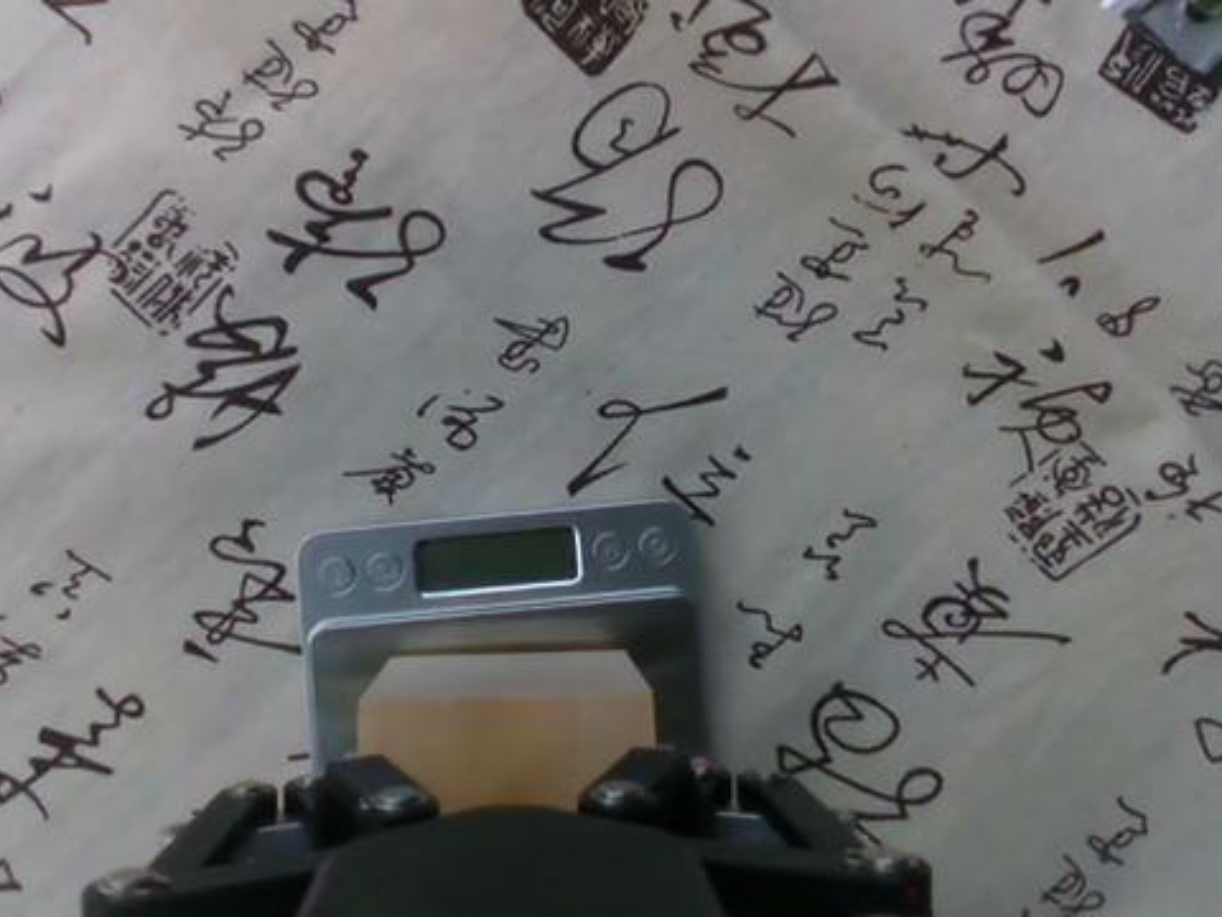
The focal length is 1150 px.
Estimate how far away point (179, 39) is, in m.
0.31
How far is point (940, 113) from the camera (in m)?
0.31
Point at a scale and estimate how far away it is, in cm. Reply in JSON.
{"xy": [548, 582], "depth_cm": 29.7}
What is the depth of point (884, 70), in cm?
31.4
